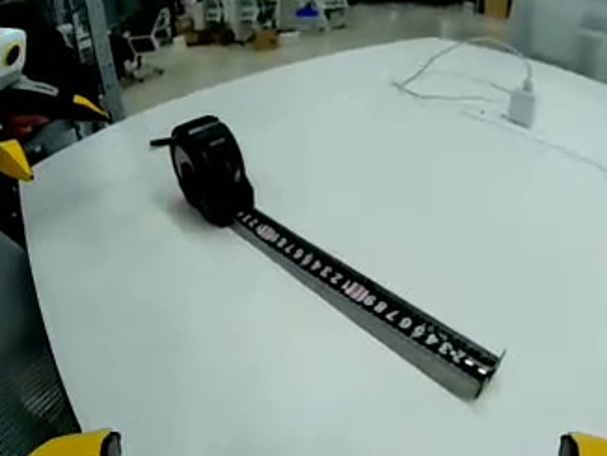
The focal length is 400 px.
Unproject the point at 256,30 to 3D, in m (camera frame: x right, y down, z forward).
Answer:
(-0.515, -2.004, 3.643)

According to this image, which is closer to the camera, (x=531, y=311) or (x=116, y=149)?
(x=531, y=311)

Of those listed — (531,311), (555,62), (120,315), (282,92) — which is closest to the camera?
(531,311)

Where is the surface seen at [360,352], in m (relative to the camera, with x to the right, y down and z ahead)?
(0.033, 0.075, 0.225)

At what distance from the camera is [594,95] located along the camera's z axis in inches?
25.83

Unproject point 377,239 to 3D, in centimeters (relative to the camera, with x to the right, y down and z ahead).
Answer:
(5.8, 0.9, 31.0)

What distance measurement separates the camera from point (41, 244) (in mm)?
345

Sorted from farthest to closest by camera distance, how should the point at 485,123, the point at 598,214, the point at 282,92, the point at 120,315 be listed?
1. the point at 282,92
2. the point at 485,123
3. the point at 598,214
4. the point at 120,315

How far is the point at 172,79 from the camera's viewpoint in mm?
3054

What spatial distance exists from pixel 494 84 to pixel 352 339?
2.129ft

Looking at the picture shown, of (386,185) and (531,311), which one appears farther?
(386,185)

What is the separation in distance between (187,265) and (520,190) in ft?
1.058

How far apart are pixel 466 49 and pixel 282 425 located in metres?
1.070

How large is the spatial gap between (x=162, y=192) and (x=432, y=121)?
357 mm

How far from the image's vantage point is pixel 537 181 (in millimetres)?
370

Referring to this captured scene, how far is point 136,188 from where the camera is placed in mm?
409

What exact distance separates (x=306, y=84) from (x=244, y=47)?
3.501 meters

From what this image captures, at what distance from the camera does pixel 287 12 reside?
12.024 feet

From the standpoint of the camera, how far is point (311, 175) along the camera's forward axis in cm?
39.7

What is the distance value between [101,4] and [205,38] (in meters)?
3.616

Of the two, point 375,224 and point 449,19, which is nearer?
point 375,224

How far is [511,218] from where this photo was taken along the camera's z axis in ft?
1.050

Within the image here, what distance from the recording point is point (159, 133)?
0.537 metres
